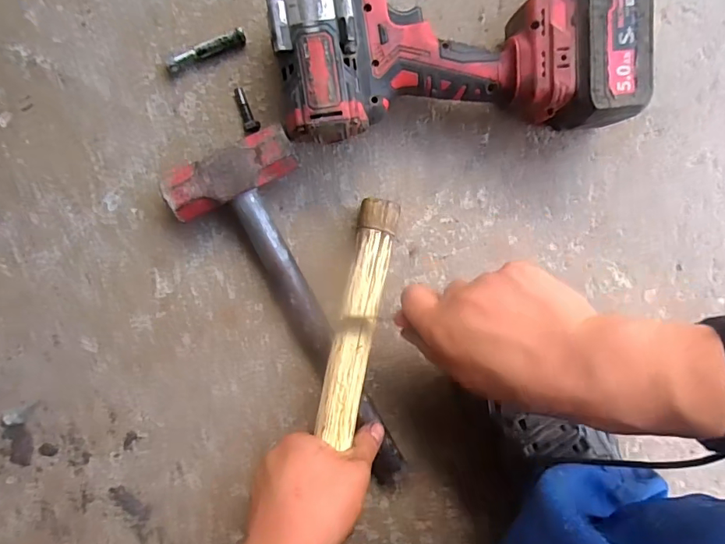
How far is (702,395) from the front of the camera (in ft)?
0.732

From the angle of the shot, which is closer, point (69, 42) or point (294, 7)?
point (294, 7)

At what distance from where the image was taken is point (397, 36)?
1.119ft

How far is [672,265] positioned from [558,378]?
0.807 feet

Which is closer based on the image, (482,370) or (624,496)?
(482,370)

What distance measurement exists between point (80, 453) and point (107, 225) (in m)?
0.212

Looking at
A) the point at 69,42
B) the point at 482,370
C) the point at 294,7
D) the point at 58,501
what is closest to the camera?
the point at 482,370

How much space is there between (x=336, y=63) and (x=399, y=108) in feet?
0.280

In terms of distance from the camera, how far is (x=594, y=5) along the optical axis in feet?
1.042

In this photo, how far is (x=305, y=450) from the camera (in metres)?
0.334

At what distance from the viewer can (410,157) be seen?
40.1 centimetres

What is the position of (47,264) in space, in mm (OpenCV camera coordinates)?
(-272, -6, 402)

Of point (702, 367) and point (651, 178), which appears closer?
point (702, 367)

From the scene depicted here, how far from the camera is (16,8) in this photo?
0.372 metres

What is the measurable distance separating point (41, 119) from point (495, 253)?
40.1 cm

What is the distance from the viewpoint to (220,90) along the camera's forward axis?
38.9 centimetres

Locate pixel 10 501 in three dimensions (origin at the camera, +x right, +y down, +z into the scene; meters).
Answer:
(-0.325, 0.212, 0.431)

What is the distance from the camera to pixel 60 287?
0.404 meters

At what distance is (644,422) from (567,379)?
0.130 ft

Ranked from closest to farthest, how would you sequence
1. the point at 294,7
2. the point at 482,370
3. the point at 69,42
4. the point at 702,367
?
the point at 702,367
the point at 482,370
the point at 294,7
the point at 69,42

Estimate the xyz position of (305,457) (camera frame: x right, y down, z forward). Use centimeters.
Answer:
(-4.0, 13.1, 32.9)

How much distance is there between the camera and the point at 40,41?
377 millimetres

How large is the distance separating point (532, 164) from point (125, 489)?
0.473 meters
